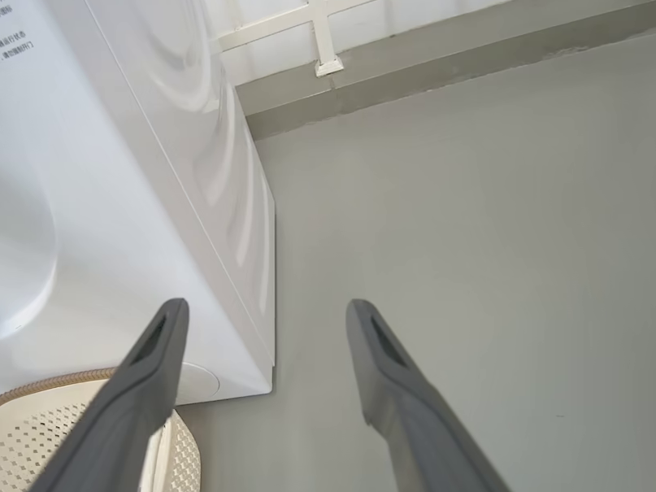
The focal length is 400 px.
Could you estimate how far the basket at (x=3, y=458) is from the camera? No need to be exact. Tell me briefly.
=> 16in, roughly.
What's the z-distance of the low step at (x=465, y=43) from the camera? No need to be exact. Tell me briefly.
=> I'd say 36in.
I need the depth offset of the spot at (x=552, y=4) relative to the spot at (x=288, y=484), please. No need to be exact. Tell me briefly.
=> The gap is 20in.
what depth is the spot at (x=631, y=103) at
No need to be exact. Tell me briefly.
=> About 29in from the camera.
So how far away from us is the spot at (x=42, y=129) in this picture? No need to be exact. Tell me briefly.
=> It's about 9in away.
